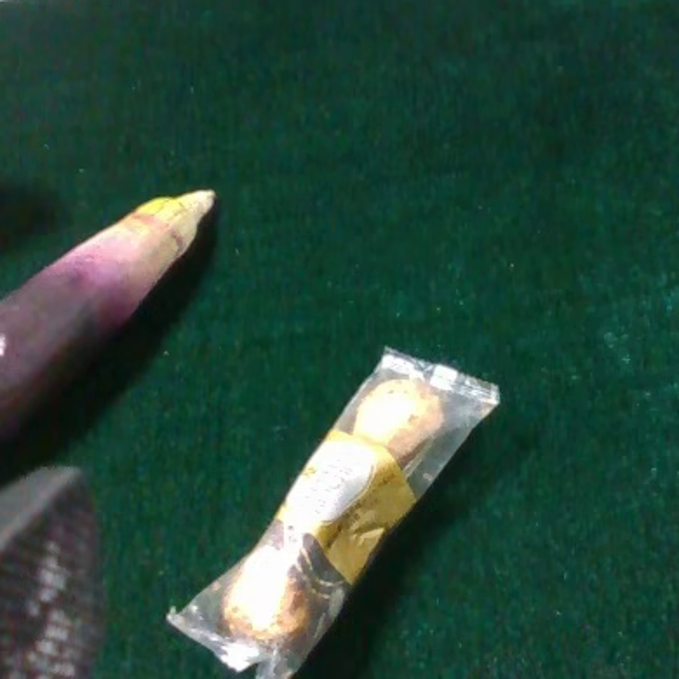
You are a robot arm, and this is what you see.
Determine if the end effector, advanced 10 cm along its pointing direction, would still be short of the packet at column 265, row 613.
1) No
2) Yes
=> 2
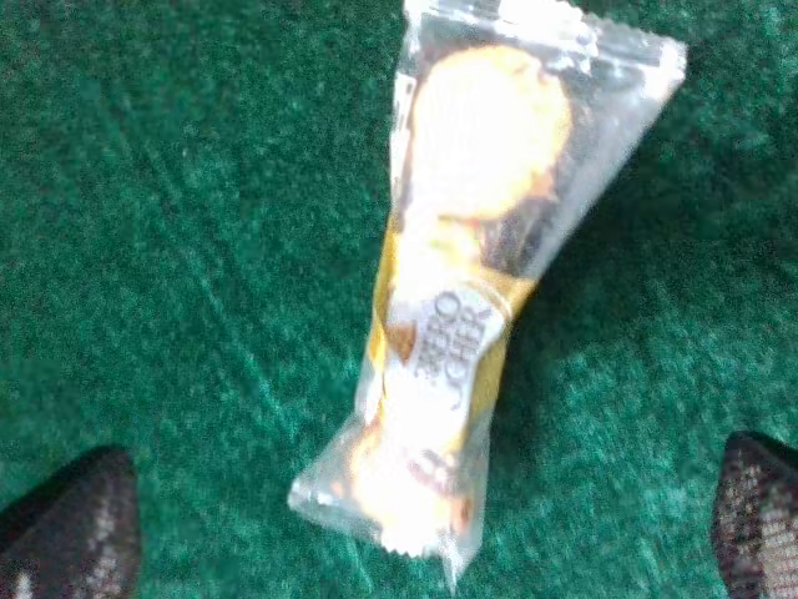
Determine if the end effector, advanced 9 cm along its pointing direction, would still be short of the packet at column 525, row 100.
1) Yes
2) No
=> 2
